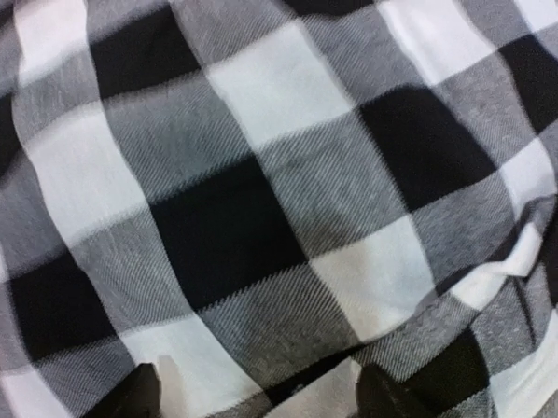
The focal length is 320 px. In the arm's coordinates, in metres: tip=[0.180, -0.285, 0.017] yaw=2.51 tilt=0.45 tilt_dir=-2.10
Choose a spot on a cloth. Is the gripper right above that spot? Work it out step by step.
Cloth: at (262, 200)
Where the gripper would land: (258, 383)
Offset right in the image ~ 0.001 m
Offset up in the image ~ 0.059 m
Image right, in the arm's axes = (cos(yaw), sin(yaw)) = (cos(2.51), sin(2.51)) = (-0.807, 0.590)
Image up, in the arm's axes = (-sin(yaw), cos(yaw)) = (-0.590, -0.807)
Move = offset right * image right + offset up * image up = 0.001 * (-0.807, 0.590) + 0.059 * (-0.590, -0.807) = (-0.036, -0.047) m
Target = tip + move = (0.180, -0.285) + (-0.036, -0.047) = (0.144, -0.332) m
Distance to move = sqrt((-0.036)**2 + (-0.047)**2) = 0.059 m
Lined up (within 0.02 m)? 0.059 >= 0.02, so no
